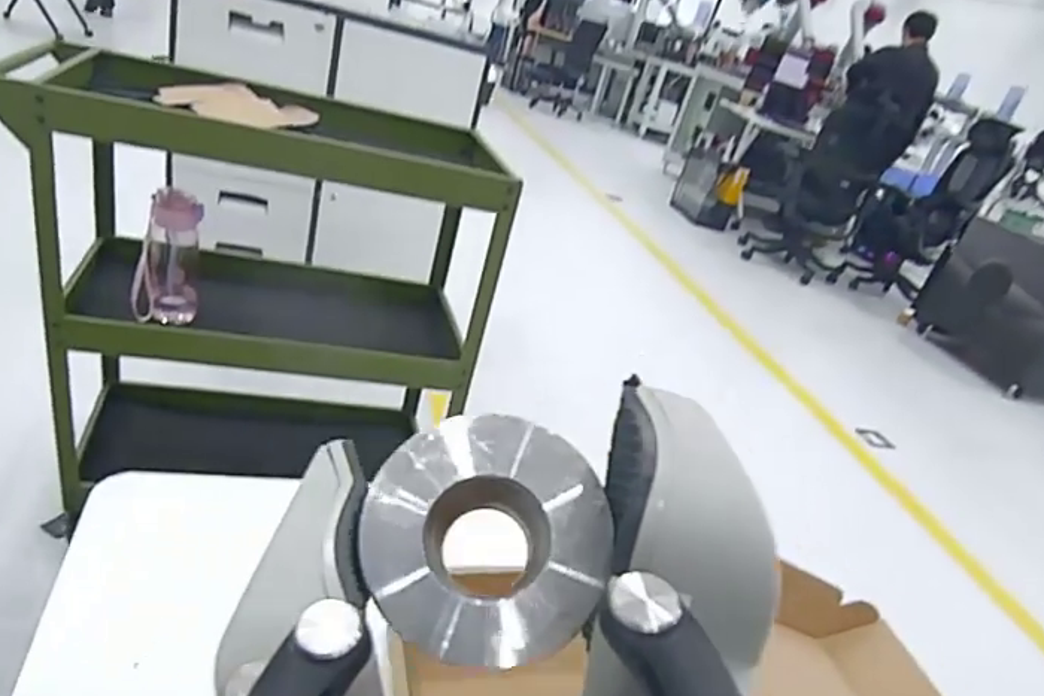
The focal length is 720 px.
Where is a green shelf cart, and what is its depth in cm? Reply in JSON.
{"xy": [267, 313], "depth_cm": 121.9}
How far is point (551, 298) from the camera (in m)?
2.679
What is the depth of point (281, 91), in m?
1.142
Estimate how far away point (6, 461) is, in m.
1.401
